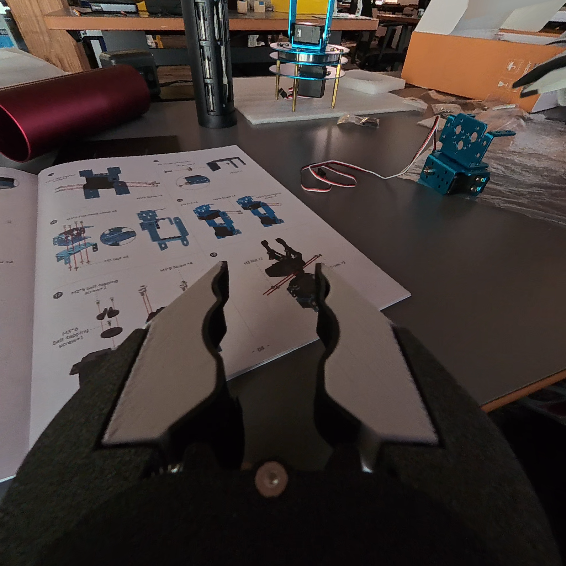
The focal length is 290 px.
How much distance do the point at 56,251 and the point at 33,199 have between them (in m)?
0.090

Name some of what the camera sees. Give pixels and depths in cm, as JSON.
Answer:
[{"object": "orange box", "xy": [470, 63], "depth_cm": 56.1}, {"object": "maroon tube", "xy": [56, 107], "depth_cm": 29.7}, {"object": "black cylinder", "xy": [209, 63], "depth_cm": 36.1}, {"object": "open instruction booklet", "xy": [141, 233], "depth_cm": 21.9}]

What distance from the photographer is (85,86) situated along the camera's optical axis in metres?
0.330

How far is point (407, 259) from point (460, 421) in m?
0.169

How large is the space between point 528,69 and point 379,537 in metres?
0.712

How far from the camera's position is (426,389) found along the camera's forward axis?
0.239ft

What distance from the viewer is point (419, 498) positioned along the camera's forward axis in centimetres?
4.8

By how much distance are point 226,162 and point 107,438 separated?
0.316 metres

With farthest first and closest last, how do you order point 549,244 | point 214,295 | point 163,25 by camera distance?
point 163,25 → point 549,244 → point 214,295

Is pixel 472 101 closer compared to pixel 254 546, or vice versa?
pixel 254 546

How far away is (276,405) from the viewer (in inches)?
5.25

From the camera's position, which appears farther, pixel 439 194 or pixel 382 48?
pixel 382 48

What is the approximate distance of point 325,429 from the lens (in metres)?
0.075

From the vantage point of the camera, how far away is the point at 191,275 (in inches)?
7.48

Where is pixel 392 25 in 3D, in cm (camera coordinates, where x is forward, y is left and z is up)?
(336.1, -121.4, 286.0)

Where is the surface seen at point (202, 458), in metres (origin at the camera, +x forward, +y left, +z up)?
(0.056, 0.016, -0.036)

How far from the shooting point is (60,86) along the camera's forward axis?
1.010 feet

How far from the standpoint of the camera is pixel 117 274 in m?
0.185
